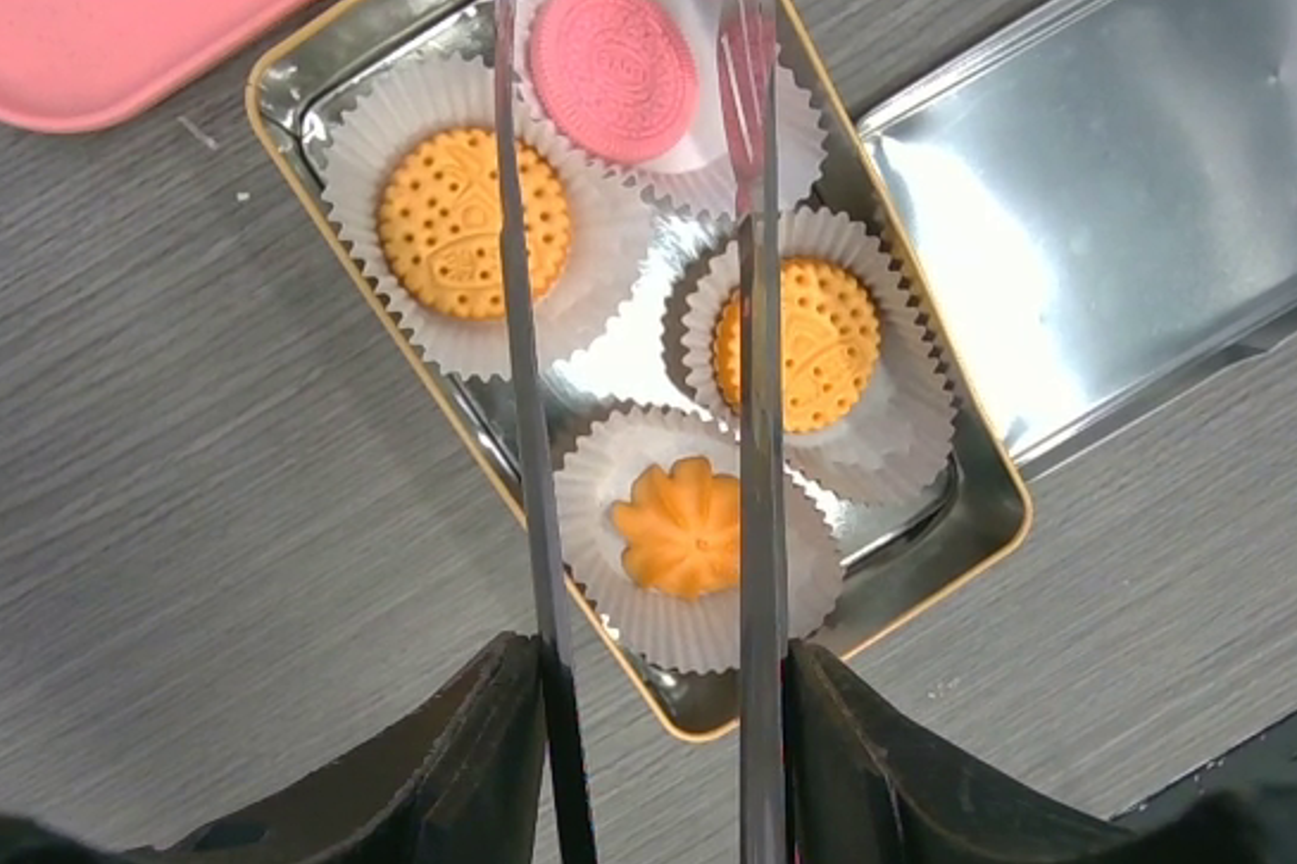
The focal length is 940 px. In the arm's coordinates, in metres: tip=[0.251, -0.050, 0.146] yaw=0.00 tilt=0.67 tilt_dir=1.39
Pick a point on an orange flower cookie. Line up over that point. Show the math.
Orange flower cookie: pixel (677, 522)
Spot straight below the gripper: (605, 512)
Offset right in the image ≈ 0.020 m
Offset up in the image ≈ -0.003 m
Image right, in the arm's axes = (cos(yaw), sin(yaw)) = (cos(0.00), sin(0.00)) = (1.000, 0.000)
Image up, in the arm's axes = (-sin(yaw), cos(yaw)) = (0.000, 1.000)
Move = offset right · image right + offset up · image up = 0.020 · (1.000, 0.000) + (-0.003) · (0.000, 1.000) = (0.020, -0.003) m
New position = tip + move = (0.251, -0.050) + (0.020, -0.003) = (0.271, -0.053) m
Length of the move = √(0.020² + (-0.003)²) = 0.02022 m
Lined up before the move (within 0.02 m)? 0.02022 ≥ 0.02, so no
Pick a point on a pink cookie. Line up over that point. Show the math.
Pink cookie: pixel (615, 70)
Spot straight below the gripper: (605, 512)
Offset right in the image ≈ 0.003 m
Offset up in the image ≈ 0.114 m
Image right, in the arm's axes = (cos(yaw), sin(yaw)) = (cos(0.00), sin(0.00)) = (1.000, 0.000)
Image up, in the arm's axes = (-sin(yaw), cos(yaw)) = (0.000, 1.000)
Move = offset right · image right + offset up · image up = 0.003 · (1.000, 0.000) + 0.114 · (0.000, 1.000) = (0.003, 0.114) m
New position = tip + move = (0.251, -0.050) + (0.003, 0.114) = (0.254, 0.064) m
Length of the move = √(0.003² + 0.114²) = 0.114 m
Lined up before the move (within 0.02 m)? 0.114 ≥ 0.02, so no
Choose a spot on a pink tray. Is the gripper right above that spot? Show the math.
Pink tray: pixel (44, 46)
Spot straight below the gripper: (605, 512)
Offset right in the image ≈ -0.134 m
Offset up in the image ≈ 0.118 m
Image right, in the arm's axes = (cos(yaw), sin(yaw)) = (cos(0.00), sin(0.00)) = (1.000, 0.000)
Image up, in the arm's axes = (-sin(yaw), cos(yaw)) = (0.000, 1.000)
Move = offset right · image right + offset up · image up = -0.134 · (1.000, 0.000) + 0.118 · (0.000, 1.000) = (-0.134, 0.118) m
New position = tip + move = (0.251, -0.050) + (-0.134, 0.118) = (0.117, 0.068) m
Length of the move = √((-0.134)² + 0.118²) = 0.179 m
Lined up (within 0.02 m)? 0.179 ≥ 0.02, so no
